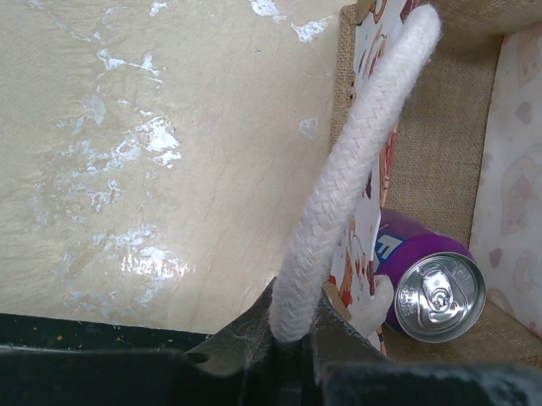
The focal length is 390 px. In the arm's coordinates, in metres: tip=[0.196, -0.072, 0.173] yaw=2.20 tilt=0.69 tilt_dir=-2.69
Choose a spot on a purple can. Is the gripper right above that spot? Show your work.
Purple can: at (434, 275)
Spot straight below the gripper: (274, 220)
Offset right in the picture ≈ 0.079 m
Offset up in the picture ≈ -0.013 m
Picture right, in the arm's axes = (cos(yaw), sin(yaw)) = (cos(2.20), sin(2.20)) = (-0.589, 0.808)
Picture up, in the arm's axes = (-sin(yaw), cos(yaw)) = (-0.808, -0.589)
Move = offset right * picture right + offset up * picture up = 0.079 * (-0.589, 0.808) + (-0.013) * (-0.808, -0.589) = (-0.036, 0.071) m
Target = tip + move = (0.196, -0.072) + (-0.036, 0.071) = (0.160, -0.001) m
Length of the move = sqrt((-0.036)^2 + 0.071^2) = 0.080 m
Lined up (within 0.02 m)? 0.080 >= 0.02, so no
